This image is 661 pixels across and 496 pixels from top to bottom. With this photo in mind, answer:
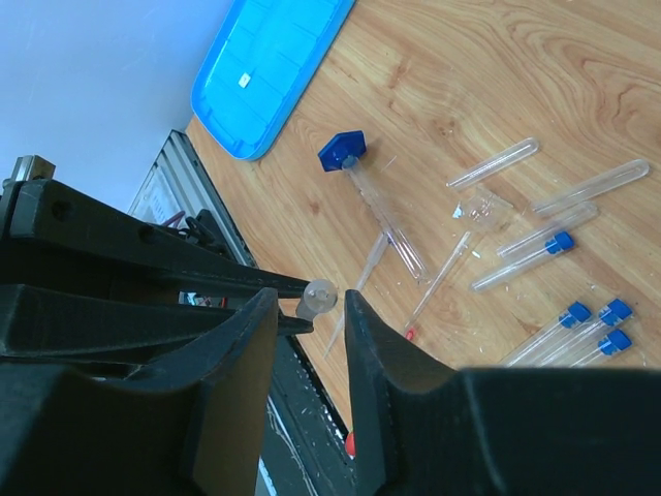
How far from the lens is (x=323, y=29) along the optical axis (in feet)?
1.615

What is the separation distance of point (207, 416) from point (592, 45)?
0.377 m

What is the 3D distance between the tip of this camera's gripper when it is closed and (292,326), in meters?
0.044

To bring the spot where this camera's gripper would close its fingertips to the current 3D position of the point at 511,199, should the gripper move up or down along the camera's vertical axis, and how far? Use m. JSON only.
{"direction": "up", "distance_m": 0.057}

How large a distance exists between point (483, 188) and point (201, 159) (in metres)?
0.468

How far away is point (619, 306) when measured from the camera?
26.7cm

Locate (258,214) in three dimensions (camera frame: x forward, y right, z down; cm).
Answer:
(54.1, -9.2, -4.1)

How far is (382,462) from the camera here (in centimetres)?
6.2

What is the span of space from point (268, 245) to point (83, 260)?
14.31 inches

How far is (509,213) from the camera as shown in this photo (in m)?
0.330

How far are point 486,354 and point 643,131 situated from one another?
198mm

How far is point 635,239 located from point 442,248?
0.463 feet

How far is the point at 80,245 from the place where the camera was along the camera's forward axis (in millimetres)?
143

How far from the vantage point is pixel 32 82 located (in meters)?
0.569

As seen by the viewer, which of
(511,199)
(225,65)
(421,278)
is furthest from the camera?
(225,65)

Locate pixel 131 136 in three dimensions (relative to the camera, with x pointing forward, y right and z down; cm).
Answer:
(70.1, -34.4, -19.0)

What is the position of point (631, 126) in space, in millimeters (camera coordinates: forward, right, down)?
(284, 217, -85)

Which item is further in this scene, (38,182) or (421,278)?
(421,278)

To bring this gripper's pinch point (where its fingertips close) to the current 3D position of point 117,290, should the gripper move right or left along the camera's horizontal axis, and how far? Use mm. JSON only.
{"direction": "left", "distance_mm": 84}

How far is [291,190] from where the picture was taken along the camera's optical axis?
0.504 metres

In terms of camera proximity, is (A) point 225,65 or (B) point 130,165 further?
(B) point 130,165

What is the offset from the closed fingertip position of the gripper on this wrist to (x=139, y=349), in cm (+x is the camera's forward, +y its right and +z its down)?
(3.1, -7.8, 2.8)

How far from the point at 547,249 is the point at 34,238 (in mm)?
314

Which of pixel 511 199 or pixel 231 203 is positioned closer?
pixel 511 199

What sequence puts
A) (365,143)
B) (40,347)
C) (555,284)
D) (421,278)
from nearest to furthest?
(40,347), (555,284), (421,278), (365,143)

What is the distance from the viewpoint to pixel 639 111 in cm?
28.2

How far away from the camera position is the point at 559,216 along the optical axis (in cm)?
30.2
